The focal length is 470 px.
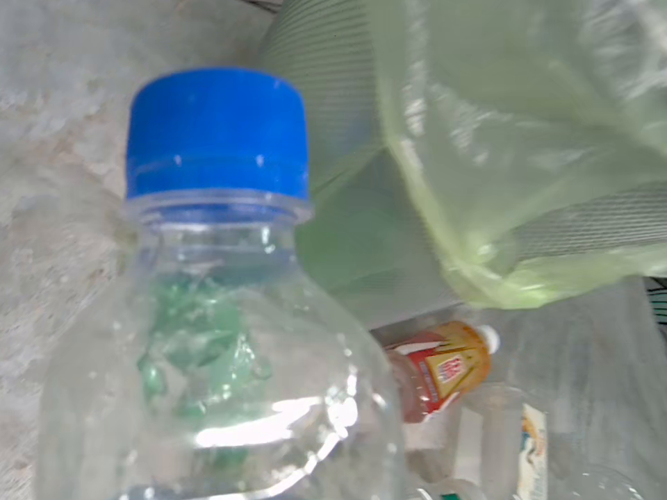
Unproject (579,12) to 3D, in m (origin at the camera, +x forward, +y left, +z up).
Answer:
(0.153, -0.062, 0.059)

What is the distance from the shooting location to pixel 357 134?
236 millimetres

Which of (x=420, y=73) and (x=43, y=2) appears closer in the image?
(x=420, y=73)

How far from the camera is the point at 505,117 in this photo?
183mm

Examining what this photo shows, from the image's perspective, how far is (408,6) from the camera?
0.176 m

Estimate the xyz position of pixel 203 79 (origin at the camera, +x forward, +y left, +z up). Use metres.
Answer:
(0.075, 0.021, 0.026)

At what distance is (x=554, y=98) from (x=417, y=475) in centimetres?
34.2

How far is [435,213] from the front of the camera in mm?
220

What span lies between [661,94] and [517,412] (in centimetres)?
33.5

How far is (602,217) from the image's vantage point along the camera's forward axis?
211 millimetres

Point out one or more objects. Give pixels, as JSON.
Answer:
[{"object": "clear blue-capped bottle", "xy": [220, 402]}]

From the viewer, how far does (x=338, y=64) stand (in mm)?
231

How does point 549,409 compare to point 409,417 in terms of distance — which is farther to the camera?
point 549,409

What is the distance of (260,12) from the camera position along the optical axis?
1.677ft

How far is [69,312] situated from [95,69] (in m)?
0.197

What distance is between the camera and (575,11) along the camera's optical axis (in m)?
0.153

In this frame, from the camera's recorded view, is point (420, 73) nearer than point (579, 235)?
Yes

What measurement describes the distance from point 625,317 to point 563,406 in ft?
0.690
